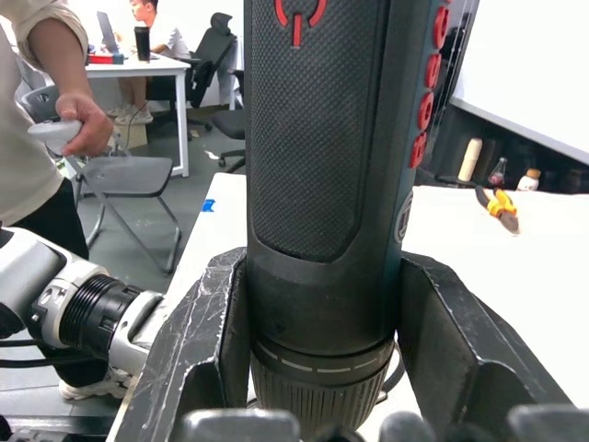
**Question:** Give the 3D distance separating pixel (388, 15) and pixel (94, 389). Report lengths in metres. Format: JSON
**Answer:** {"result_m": 1.256}

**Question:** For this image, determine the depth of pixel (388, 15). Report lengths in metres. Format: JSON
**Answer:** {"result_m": 0.056}

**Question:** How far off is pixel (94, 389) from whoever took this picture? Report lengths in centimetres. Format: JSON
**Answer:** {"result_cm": 102.8}

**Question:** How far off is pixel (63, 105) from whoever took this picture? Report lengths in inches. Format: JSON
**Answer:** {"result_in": 19.8}

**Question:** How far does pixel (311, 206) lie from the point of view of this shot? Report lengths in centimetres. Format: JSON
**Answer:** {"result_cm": 6.7}

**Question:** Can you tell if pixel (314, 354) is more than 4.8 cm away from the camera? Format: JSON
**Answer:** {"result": true}

